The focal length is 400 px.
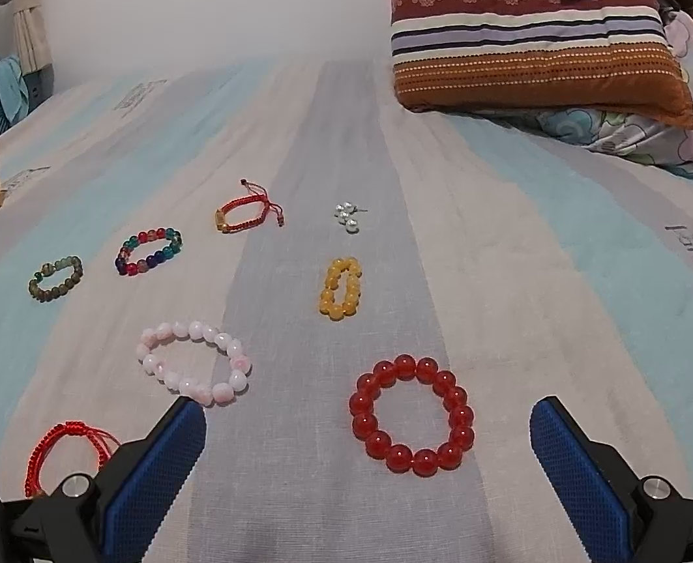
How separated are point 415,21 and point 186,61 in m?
0.781

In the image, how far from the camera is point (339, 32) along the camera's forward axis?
1078mm

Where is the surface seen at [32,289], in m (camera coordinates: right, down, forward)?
(-0.277, 0.005, 0.274)

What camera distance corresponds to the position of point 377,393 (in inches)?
8.67

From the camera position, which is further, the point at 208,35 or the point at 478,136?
the point at 208,35

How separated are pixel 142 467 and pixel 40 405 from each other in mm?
201

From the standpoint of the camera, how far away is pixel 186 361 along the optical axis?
0.236 m

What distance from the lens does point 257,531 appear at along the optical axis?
156 mm

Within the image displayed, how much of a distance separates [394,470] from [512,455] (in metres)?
0.064

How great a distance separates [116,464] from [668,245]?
0.505m

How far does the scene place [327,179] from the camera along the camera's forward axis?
0.459 m

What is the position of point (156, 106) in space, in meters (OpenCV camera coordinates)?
(-0.477, -0.435, 0.853)

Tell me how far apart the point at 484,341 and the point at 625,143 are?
0.670 meters

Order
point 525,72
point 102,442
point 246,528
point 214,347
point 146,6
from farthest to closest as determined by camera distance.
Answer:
point 146,6
point 525,72
point 214,347
point 102,442
point 246,528

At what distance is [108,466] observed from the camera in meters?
0.072

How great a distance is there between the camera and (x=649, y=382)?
21.3 centimetres

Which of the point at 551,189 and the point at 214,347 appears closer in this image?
the point at 214,347

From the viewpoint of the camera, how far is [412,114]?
30.50 inches

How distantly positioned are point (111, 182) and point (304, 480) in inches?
19.28

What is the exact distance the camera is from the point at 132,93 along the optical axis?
94.8 cm

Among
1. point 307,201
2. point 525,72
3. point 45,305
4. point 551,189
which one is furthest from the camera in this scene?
point 525,72

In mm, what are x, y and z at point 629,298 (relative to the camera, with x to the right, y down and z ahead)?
(241, 13, 281)

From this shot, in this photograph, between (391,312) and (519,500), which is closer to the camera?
(519,500)
